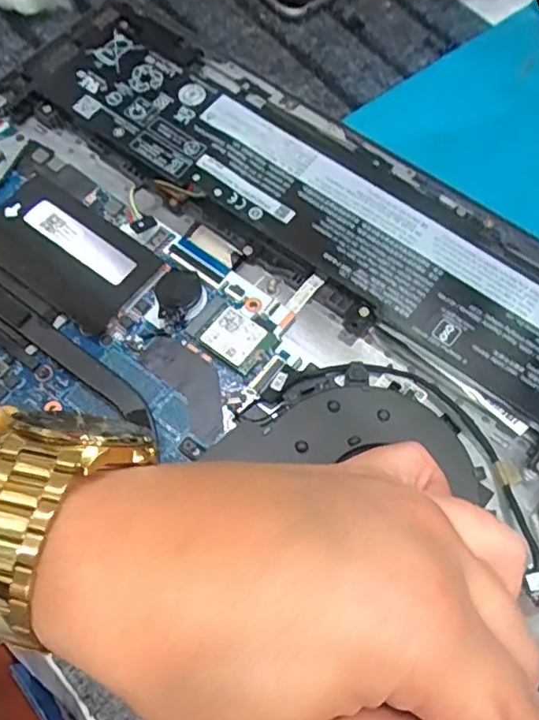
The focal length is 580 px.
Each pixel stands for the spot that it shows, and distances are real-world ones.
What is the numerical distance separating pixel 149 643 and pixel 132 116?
258mm

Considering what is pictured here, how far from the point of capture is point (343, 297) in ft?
0.867

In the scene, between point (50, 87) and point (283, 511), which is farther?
point (50, 87)

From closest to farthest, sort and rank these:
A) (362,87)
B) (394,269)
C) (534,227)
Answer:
(394,269) < (534,227) < (362,87)

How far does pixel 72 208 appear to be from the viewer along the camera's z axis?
27.8cm

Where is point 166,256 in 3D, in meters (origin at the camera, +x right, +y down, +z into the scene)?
(-0.047, -0.043, 0.269)

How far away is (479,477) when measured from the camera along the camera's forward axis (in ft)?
0.734

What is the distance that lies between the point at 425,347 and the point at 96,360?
0.459ft

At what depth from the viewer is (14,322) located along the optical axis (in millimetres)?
249

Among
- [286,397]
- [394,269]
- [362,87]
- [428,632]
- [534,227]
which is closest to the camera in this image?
[428,632]

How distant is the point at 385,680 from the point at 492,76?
0.322 metres

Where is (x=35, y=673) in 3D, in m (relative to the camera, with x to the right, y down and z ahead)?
(-0.117, 0.156, 0.260)

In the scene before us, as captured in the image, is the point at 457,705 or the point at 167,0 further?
the point at 167,0

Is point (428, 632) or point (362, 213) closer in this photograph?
point (428, 632)

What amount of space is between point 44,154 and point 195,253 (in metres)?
0.092

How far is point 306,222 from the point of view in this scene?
277 millimetres

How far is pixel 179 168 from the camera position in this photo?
28.9 cm

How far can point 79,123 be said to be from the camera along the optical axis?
0.305 meters

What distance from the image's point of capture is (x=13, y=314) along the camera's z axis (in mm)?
251

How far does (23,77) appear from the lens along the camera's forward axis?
0.318 m

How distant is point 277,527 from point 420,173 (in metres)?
0.222

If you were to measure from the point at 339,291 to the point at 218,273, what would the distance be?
54 millimetres

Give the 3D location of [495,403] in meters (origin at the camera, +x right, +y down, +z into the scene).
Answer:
(0.094, 0.020, 0.245)
